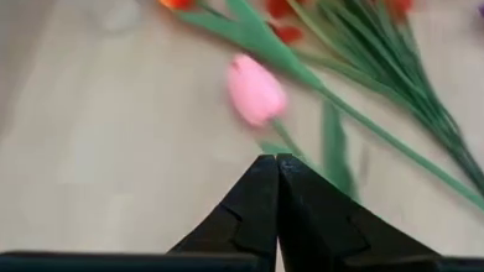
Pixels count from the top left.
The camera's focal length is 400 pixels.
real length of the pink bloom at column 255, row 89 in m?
0.043
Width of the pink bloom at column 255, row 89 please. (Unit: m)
0.029
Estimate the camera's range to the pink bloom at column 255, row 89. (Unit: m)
0.244
